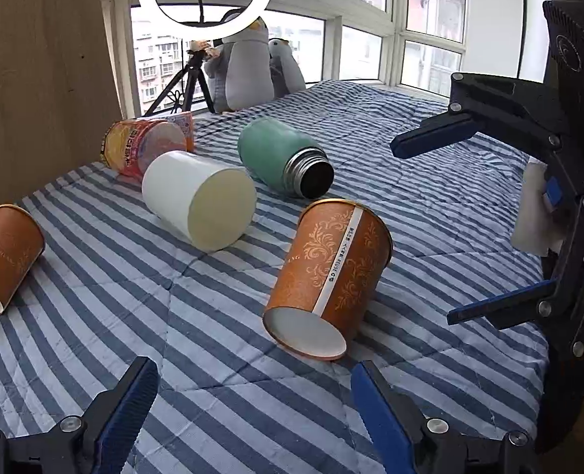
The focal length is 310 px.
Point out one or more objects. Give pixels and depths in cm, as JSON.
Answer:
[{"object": "green steel bottle", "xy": [286, 162], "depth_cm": 30.7}, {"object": "printed snack cup", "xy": [140, 146], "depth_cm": 30.8}, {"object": "striped blue-and-white quilt", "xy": [202, 436], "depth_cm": 12.9}, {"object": "large orange patterned paper cup", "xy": [329, 279], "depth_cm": 16.0}, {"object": "smaller orange cup", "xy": [2, 258], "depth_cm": 16.7}, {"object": "white cup", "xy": [197, 198], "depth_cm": 22.1}]

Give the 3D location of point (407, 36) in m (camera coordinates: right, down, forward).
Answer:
(0.708, -1.194, 1.451)

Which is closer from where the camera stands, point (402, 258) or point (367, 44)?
point (402, 258)

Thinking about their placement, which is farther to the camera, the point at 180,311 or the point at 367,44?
the point at 367,44

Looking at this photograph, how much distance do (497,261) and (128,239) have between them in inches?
14.79

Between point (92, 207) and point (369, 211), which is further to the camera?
point (92, 207)

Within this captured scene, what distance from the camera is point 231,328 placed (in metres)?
0.19

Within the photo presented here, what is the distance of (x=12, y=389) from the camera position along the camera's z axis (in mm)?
122

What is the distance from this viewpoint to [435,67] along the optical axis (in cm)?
152.3

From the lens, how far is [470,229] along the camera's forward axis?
1.059ft

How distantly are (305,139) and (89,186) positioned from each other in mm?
288

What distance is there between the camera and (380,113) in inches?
28.57

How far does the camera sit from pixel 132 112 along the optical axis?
0.54 m

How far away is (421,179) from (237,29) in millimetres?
445

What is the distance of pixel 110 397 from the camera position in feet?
0.24

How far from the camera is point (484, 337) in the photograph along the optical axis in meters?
0.20

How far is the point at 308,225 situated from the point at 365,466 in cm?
14.2

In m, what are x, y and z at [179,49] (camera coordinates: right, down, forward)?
(-0.240, -0.446, 0.591)
